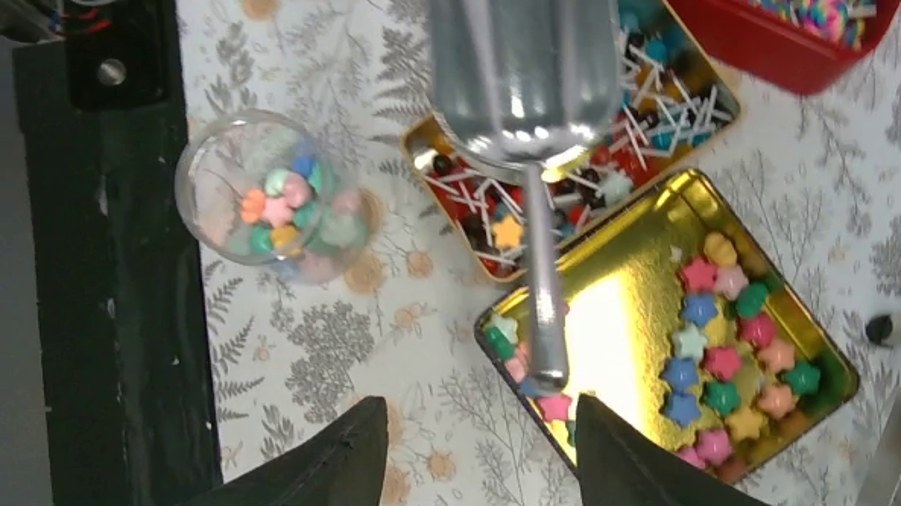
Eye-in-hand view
(1) What's the along-axis gap between the gripper tips and the gold tray at x=623, y=289? (Unit: millimeters) Spell it out.
Solution: two hundred two millimetres
(2) Is the shiny metal scoop at x=524, y=53 on the left or right of the gripper as seen in the photo?
Solution: right
(3) In the approach direction, what's the distance between the fingertips and the shiny metal scoop at x=524, y=53? (Unit: millimeters) Spell it out.
Solution: ninety-nine millimetres
(4) Exercise: find the lateral displacement from the fingertips to the gold tray at x=623, y=289. (Unit: millimeters) Spell it out.
Solution: ninety-three millimetres to the right
